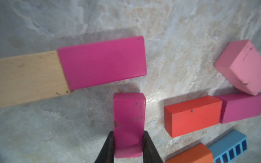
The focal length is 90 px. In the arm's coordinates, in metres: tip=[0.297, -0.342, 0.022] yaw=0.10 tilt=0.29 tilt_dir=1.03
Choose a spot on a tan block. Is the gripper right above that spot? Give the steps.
Tan block: at (30, 76)
Going straight down, the gripper lands at: (128, 134)
Offset right in the picture ≈ -0.070 m
Offset up in the picture ≈ 0.061 m
Picture right, in the arm's axes = (cos(yaw), sin(yaw)) = (cos(0.10), sin(0.10)) = (0.995, 0.100)
Picture up, in the arm's axes = (-sin(yaw), cos(yaw)) = (-0.100, 0.995)
Move = offset right × picture right + offset up × picture up = -0.070 × (0.995, 0.100) + 0.061 × (-0.100, 0.995) = (-0.076, 0.054) m
New position = tip + move = (0.297, -0.342) + (-0.076, 0.054) = (0.221, -0.288) m
Length of the move = √((-0.076)² + 0.054²) = 0.093 m
Lined up (within 0.02 m)? 0.093 ≥ 0.02, so no
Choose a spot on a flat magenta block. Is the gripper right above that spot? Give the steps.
Flat magenta block: at (101, 62)
Going straight down, the gripper lands at: (128, 134)
Offset right in the picture ≈ -0.022 m
Offset up in the picture ≈ 0.070 m
Picture right, in the arm's axes = (cos(yaw), sin(yaw)) = (cos(0.10), sin(0.10)) = (0.995, 0.100)
Picture up, in the arm's axes = (-sin(yaw), cos(yaw)) = (-0.100, 0.995)
Move = offset right × picture right + offset up × picture up = -0.022 × (0.995, 0.100) + 0.070 × (-0.100, 0.995) = (-0.029, 0.067) m
New position = tip + move = (0.297, -0.342) + (-0.029, 0.067) = (0.268, -0.275) m
Length of the move = √((-0.029)² + 0.067²) = 0.073 m
Lined up (within 0.02 m)? 0.073 ≥ 0.02, so no
